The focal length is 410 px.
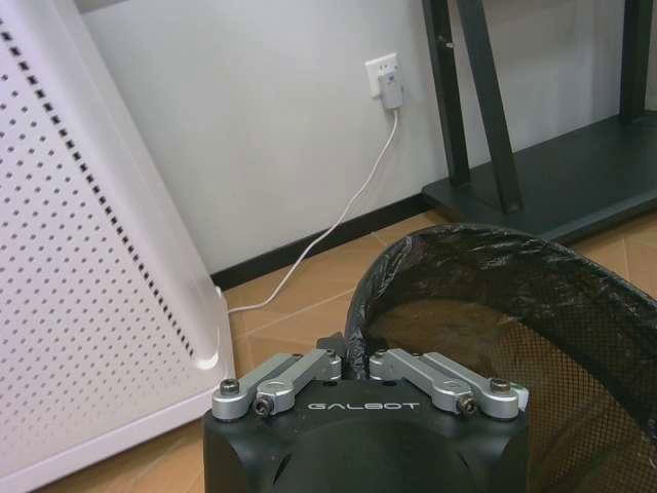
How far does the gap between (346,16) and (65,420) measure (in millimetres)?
949

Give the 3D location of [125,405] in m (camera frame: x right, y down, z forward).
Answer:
(-0.299, 0.226, 0.591)

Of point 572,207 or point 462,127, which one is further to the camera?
point 462,127

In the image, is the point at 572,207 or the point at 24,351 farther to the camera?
the point at 572,207

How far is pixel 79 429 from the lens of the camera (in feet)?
1.92

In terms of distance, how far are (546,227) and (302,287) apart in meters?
0.55

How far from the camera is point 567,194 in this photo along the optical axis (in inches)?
33.78

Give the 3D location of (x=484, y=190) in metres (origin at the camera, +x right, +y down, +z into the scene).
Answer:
(0.377, -0.149, 0.982)

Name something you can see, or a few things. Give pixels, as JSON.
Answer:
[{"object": "white cable", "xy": [330, 230]}]

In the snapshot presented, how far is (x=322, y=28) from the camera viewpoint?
3.004ft

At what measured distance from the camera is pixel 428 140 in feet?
3.59

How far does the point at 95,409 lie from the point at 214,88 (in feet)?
2.23

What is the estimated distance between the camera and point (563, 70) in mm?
1121

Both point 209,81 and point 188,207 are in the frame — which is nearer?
point 209,81

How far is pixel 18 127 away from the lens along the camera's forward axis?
42.7 cm

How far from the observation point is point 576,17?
3.517 ft

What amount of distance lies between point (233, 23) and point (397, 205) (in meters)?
0.61

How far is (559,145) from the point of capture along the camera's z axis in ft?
3.58
